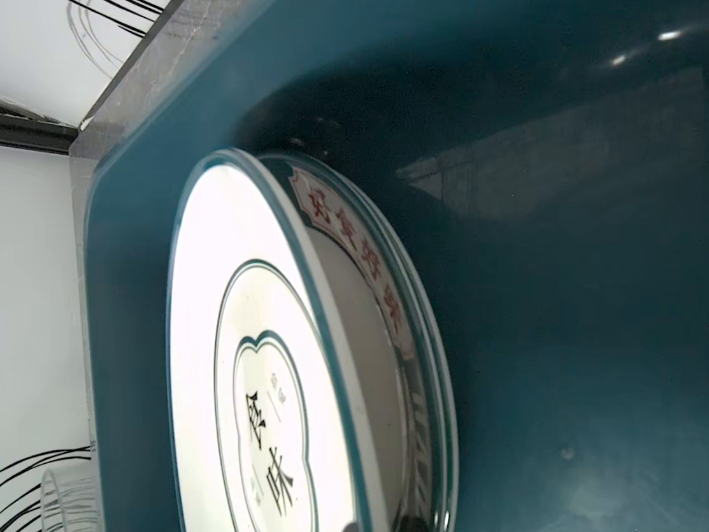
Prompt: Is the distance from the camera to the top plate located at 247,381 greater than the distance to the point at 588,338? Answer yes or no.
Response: yes

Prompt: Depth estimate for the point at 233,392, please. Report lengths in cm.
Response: roughly 19.5 cm

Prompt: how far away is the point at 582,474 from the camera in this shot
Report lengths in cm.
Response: roughly 12.1 cm

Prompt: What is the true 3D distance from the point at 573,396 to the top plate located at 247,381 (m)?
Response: roughly 0.127 m

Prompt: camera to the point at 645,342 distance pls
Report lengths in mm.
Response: roughly 109 mm

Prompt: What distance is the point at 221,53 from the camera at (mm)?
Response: roughly 136 mm

